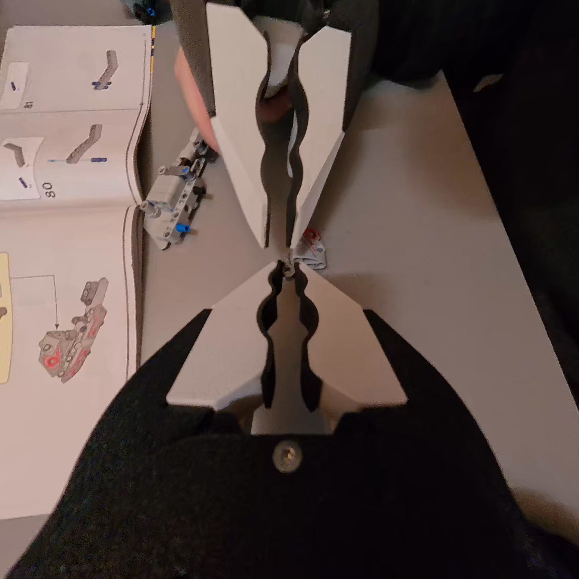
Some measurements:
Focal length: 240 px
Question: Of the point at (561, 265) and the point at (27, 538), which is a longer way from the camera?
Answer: The point at (561, 265) is further away.

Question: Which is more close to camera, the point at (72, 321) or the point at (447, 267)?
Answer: the point at (72, 321)

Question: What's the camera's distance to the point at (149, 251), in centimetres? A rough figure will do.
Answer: Somewhere near 18 centimeters.

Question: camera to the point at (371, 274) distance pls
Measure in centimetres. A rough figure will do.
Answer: Somewhere near 19 centimeters.

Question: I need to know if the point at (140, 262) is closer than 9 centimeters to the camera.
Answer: nope

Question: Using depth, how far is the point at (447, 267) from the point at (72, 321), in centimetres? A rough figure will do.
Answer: It comes to 27 centimeters.

